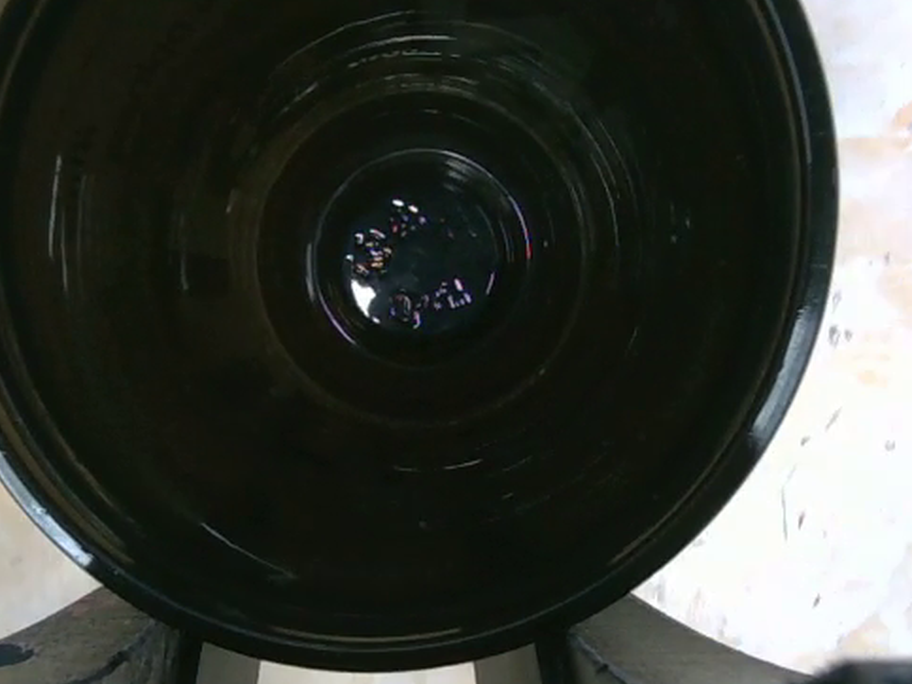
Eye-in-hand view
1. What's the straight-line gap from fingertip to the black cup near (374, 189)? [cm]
5
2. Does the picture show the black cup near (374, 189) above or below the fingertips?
above
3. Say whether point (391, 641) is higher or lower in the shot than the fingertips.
lower
